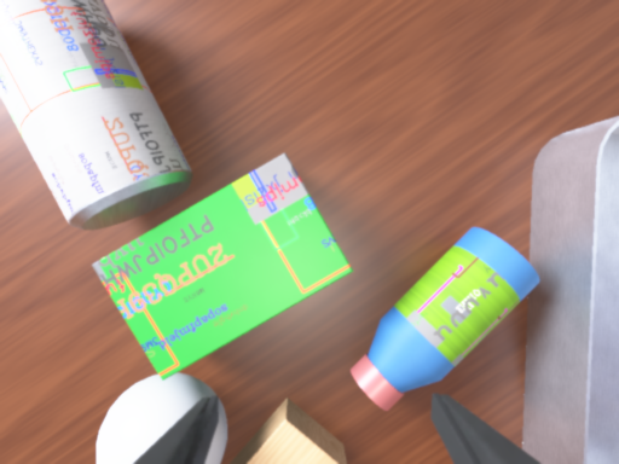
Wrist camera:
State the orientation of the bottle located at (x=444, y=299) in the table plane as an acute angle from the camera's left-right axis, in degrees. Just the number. 46
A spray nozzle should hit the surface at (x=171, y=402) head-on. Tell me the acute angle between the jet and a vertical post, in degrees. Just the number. 62
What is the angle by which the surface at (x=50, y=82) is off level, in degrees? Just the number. 4
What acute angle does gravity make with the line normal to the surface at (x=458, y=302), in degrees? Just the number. 22
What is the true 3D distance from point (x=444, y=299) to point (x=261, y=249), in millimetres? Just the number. 99
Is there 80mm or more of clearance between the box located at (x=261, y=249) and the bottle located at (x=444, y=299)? Nope.
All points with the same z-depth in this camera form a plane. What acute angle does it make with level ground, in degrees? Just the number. 3
